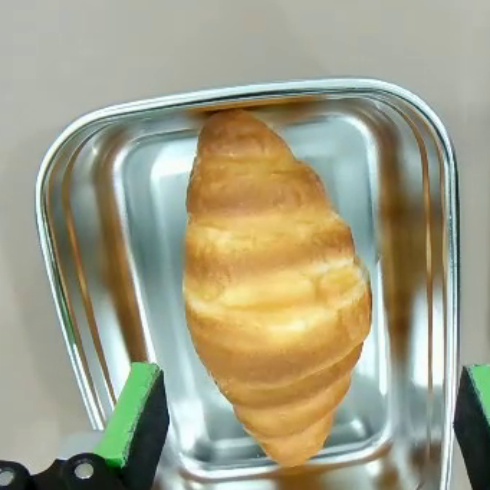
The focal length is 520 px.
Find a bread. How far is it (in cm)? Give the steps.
Pixel: (276, 289)
Opposite edges: (186, 313), (359, 255)
Size in pixels = sqrt((359 - 186)^2 + (313 - 255)^2) = 182 px
Real size: about 6.4 cm
Depth = focal length * real size / size in pixels = 520 * 6.4 / 182 = 18.3 cm
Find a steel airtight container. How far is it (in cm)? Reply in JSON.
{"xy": [69, 233], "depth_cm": 15.5}
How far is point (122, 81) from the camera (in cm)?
18.7
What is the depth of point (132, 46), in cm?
18.4
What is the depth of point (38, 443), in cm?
22.3
